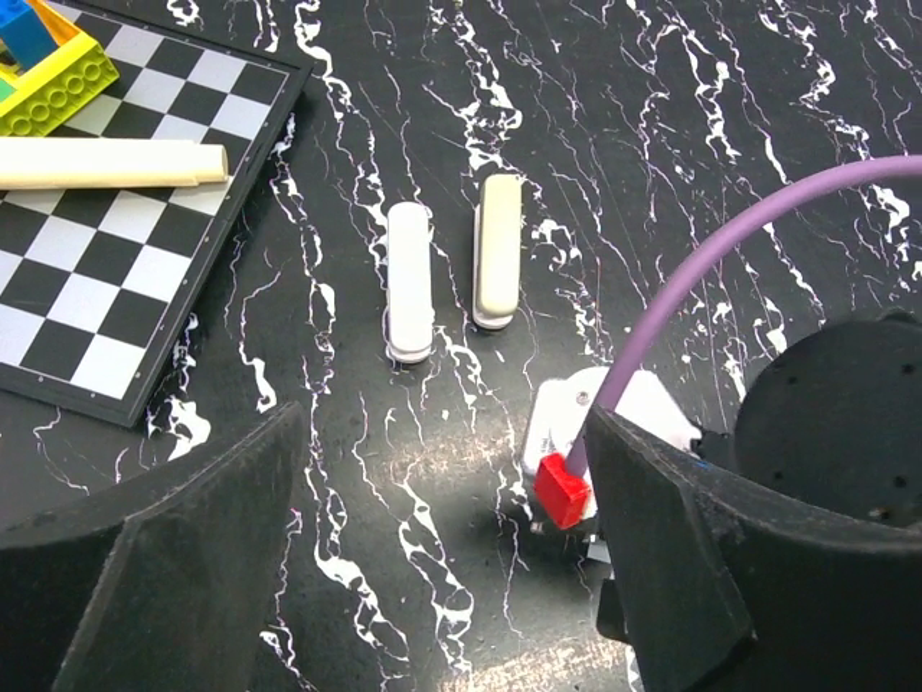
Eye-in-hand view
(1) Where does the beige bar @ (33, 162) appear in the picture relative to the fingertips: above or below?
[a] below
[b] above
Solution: b
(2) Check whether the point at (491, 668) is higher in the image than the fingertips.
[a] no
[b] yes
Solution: a
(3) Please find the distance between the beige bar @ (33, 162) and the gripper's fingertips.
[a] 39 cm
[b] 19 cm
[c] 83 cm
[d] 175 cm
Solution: a
